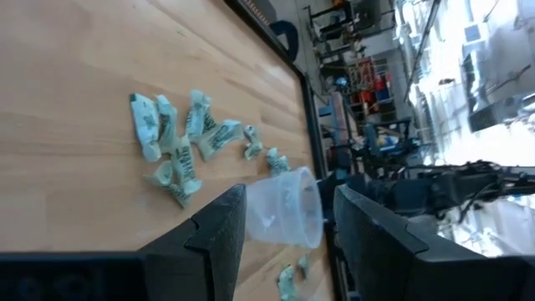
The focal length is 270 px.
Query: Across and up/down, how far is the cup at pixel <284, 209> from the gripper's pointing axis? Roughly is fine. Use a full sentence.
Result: The alignment correction needed for the cup at pixel <284, 209> in gripper coordinates is 1 cm right and 12 cm down.
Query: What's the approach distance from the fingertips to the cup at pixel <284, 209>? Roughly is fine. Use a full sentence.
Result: For the fingertips to be even with the cup at pixel <284, 209>, the arm must advance 18 cm.
